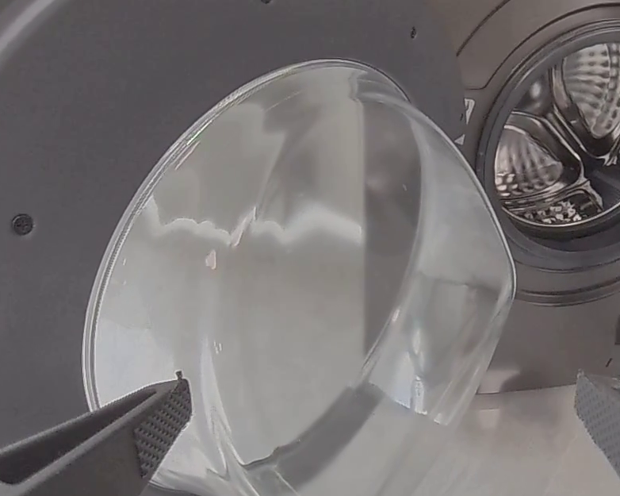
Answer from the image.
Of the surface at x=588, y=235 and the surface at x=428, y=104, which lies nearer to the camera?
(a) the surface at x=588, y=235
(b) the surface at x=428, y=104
b
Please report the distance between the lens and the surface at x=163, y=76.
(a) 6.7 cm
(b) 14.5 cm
b
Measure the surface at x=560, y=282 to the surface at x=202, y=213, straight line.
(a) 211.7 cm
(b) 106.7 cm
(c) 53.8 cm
c
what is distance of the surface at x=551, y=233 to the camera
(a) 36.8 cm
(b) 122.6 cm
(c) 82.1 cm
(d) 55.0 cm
d
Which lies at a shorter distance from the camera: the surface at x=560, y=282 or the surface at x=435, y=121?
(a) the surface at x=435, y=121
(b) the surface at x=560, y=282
a
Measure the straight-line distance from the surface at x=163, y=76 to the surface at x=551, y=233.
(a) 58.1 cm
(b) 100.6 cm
a
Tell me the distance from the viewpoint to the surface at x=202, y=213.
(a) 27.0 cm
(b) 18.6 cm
b
